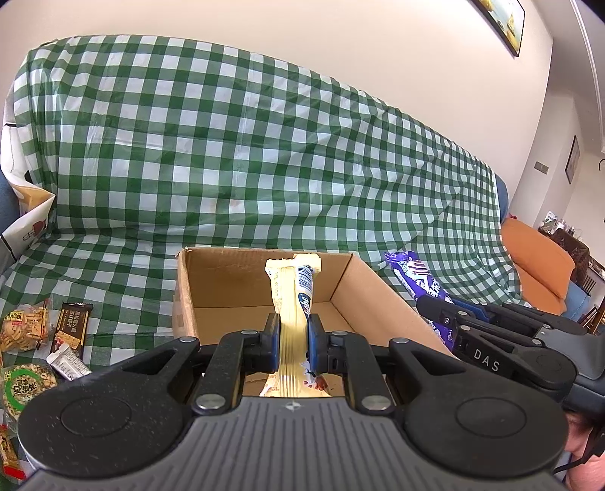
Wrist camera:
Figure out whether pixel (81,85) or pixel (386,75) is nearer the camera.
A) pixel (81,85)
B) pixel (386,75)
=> A
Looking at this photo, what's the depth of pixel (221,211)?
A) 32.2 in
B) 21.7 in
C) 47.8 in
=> B
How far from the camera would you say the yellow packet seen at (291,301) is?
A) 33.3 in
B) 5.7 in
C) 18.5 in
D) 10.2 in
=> B
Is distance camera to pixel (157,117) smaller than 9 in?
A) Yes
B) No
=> B
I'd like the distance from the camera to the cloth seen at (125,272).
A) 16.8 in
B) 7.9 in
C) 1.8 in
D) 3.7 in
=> A
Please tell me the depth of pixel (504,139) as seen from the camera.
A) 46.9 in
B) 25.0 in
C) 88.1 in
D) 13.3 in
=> A
